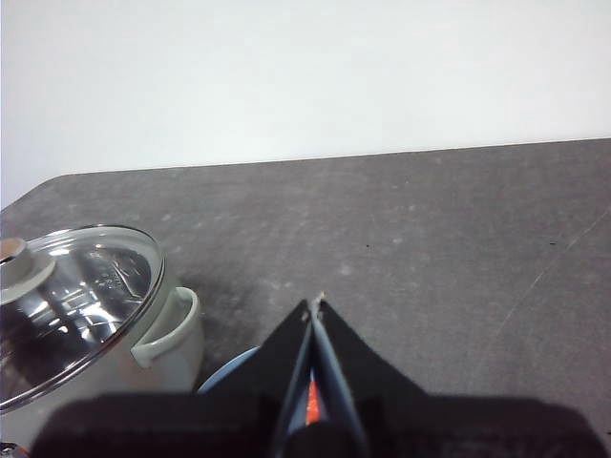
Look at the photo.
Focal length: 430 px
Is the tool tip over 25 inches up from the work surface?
no
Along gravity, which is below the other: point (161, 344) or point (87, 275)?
point (87, 275)
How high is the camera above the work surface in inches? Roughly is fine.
14 inches
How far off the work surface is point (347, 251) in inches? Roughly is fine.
0 inches
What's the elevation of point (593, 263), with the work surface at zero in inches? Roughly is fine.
0 inches
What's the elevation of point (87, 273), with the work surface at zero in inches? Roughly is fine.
4 inches
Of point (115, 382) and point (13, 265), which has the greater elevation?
point (13, 265)
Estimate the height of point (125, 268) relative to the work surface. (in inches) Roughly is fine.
4 inches
